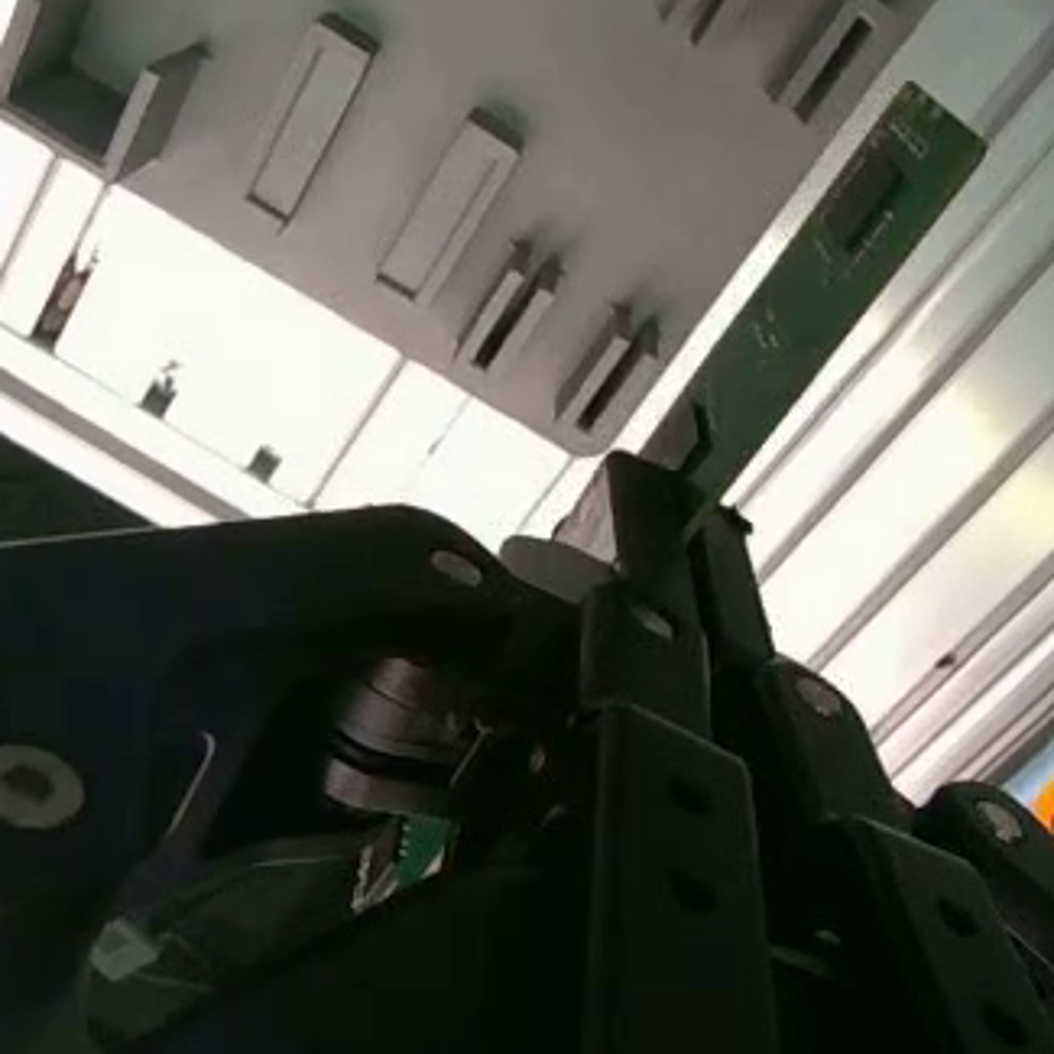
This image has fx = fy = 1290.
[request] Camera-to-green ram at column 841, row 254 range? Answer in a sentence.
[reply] Its depth is about 16 centimeters.
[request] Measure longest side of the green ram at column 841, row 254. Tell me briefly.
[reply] 5 centimeters end to end.
